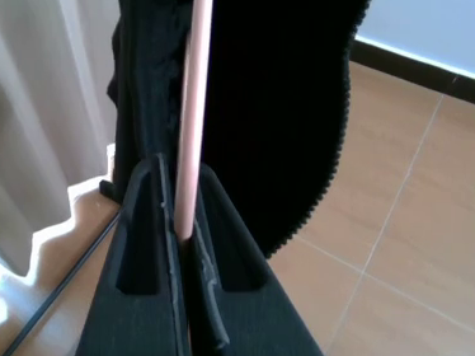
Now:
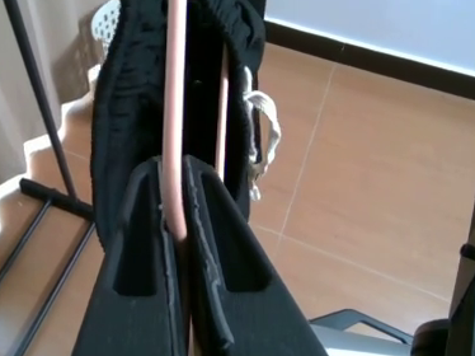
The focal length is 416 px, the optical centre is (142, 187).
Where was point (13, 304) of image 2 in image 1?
[81, 300]
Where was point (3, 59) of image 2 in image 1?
[103, 63]
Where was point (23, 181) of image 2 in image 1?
[103, 182]
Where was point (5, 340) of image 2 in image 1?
[70, 334]
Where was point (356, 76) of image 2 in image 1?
[465, 111]
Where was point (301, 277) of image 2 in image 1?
[381, 320]
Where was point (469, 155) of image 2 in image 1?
out of view
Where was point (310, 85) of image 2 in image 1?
[411, 116]
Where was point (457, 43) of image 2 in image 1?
out of view
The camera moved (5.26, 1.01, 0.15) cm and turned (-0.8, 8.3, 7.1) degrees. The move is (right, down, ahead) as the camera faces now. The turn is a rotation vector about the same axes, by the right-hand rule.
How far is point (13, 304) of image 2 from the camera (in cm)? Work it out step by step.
Match in image 1: (81, 300)
Lens distortion: small
Without the rotation = (81, 300) rotated by (0.8, -8.3, -7.1) degrees = (33, 308)
Disparity in x = 33 - 13 = 20 px
Pixels from centre = 33 - 142 = -109 px
Depth = (focal length · move right - pixels from centre · move ahead) / disparity = (416 · 5.26 - (-109) · 0.15) / 20 = (2188.16 - (-16.35)) / 20 = 2204.51 / 20 = 110.2 cm
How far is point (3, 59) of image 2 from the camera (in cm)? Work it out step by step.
Match in image 1: (103, 63)
Lens distortion: small
Without the rotation = (103, 63) rotated by (0.8, -8.3, -7.1) degrees = (25, 63)
Disparity in x = 25 - 3 = 22 px
Pixels from centre = 25 - 142 = -117 px
Depth = (focal length · move right - pixels from centre · move ahead) / disparity = (416 · 5.26 - (-117) · 0.15) / 22 = (2188.16 - (-17.55)) / 22 = 2205.71 / 22 = 100.3 cm
